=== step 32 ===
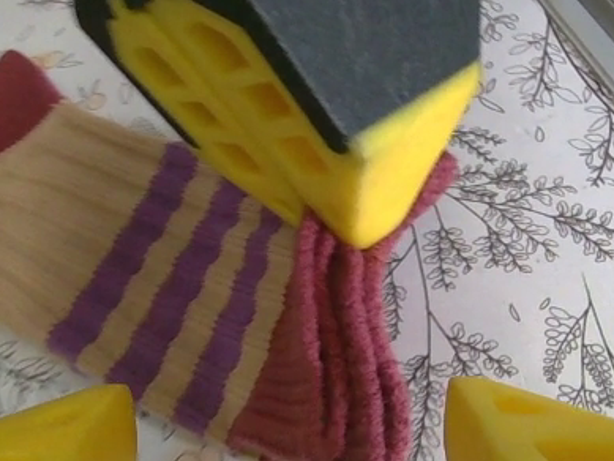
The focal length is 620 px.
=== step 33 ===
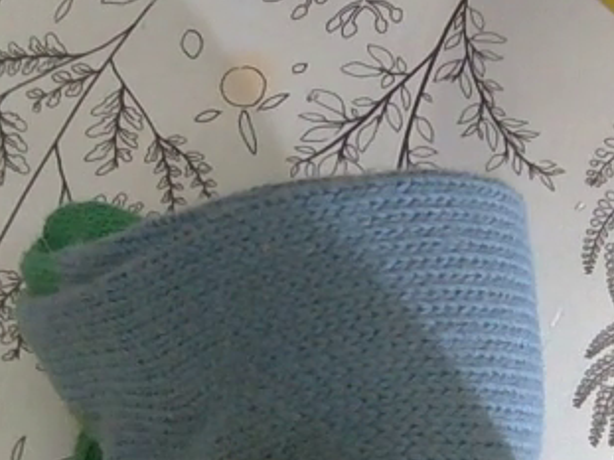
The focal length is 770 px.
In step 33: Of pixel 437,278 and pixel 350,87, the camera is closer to pixel 437,278.
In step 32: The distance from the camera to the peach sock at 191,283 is 7 in.
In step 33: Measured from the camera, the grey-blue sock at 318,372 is 3 in away.
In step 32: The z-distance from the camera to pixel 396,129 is 4 in.
